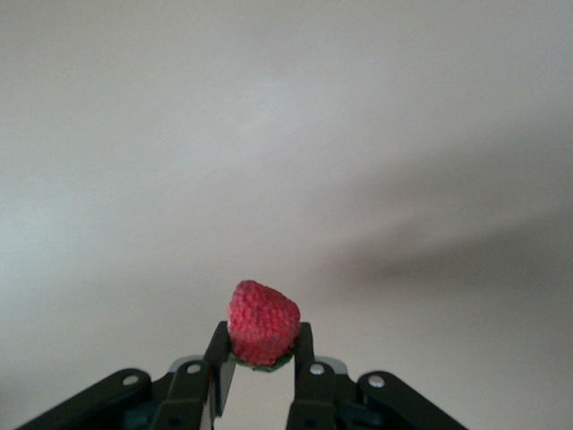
Who's closer to the camera, pixel 89,124 or pixel 501,332?
pixel 501,332
